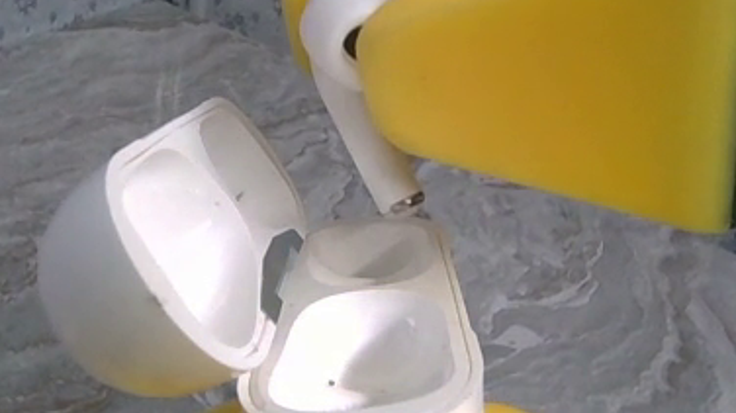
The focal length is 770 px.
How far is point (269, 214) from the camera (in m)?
0.093
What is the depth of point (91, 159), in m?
0.558
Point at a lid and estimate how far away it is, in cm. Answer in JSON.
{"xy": [192, 196], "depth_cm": 7.6}
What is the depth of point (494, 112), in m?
0.080
